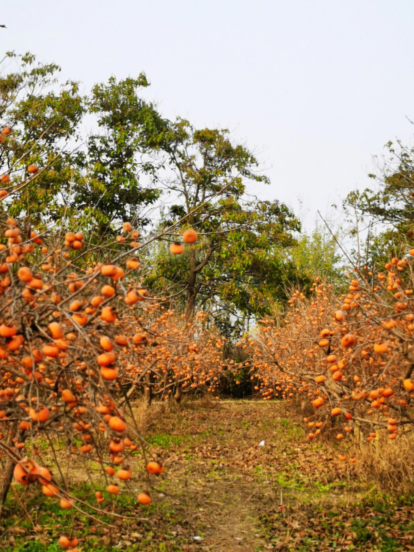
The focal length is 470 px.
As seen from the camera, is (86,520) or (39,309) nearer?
(39,309)

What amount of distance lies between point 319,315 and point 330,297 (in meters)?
1.44

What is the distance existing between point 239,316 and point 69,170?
27.8ft

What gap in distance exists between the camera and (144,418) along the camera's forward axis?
32.3 feet

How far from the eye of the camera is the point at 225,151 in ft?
59.7

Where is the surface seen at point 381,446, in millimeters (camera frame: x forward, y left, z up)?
(6270, -2358, -2293)

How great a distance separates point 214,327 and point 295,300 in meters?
4.17

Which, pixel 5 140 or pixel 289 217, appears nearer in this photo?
pixel 5 140

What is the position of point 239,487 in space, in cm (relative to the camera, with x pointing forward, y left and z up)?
(676, -47, -307)

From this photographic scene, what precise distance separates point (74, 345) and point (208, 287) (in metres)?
16.5

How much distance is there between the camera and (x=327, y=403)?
6.15 m

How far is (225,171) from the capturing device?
726 inches

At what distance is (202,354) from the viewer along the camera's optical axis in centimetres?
1258

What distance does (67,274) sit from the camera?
87.6 inches

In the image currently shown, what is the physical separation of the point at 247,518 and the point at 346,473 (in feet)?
6.25

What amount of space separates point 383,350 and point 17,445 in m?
2.63

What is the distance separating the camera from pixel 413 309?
383 centimetres

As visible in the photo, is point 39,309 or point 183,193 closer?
point 39,309

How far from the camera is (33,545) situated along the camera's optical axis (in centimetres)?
421

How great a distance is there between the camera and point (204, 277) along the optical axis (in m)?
20.7

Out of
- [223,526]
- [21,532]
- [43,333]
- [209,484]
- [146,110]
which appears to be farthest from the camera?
[146,110]

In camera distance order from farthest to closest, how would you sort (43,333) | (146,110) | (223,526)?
(146,110) > (223,526) > (43,333)

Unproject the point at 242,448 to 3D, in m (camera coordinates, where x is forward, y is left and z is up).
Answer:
(9.31, -0.71, -3.45)
